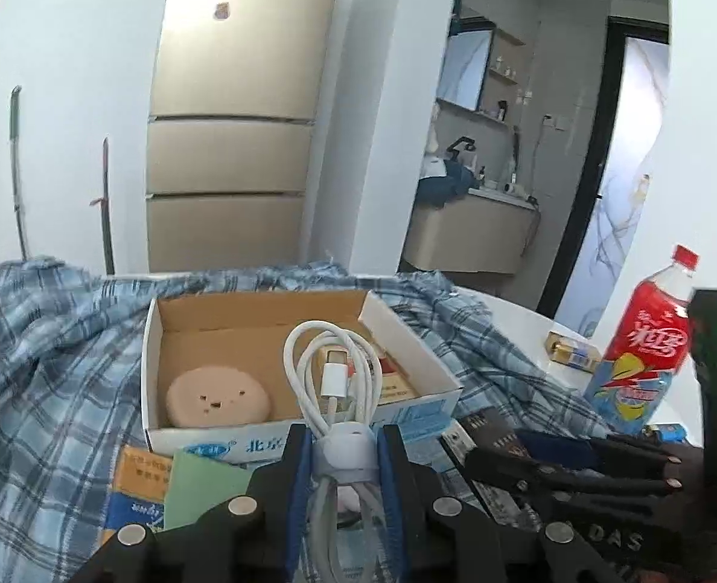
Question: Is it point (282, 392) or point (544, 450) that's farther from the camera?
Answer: Point (282, 392)

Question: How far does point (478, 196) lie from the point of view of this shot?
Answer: 159.0 centimetres

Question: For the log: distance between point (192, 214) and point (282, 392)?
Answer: 96.2 centimetres

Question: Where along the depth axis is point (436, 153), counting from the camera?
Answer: 148.5 centimetres

